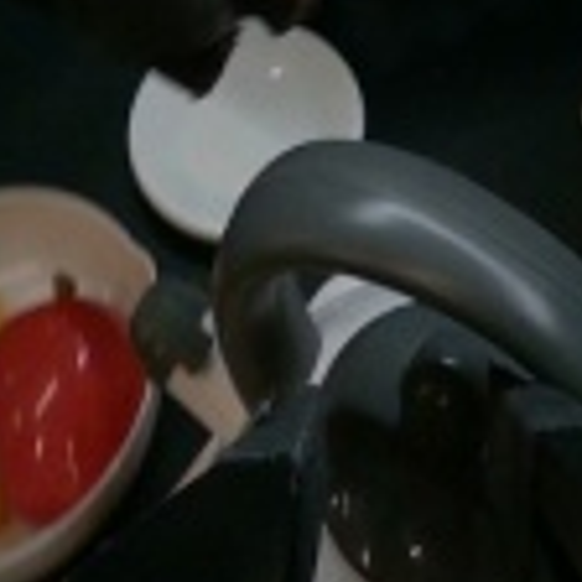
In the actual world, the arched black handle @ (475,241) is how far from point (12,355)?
19 centimeters.

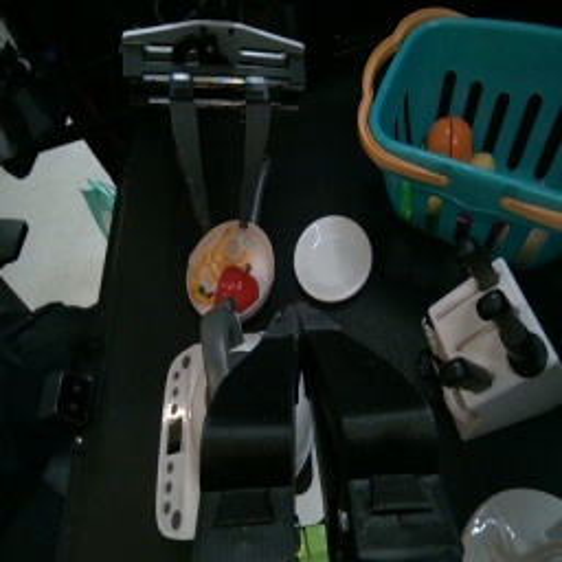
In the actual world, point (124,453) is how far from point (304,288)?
27 centimeters.

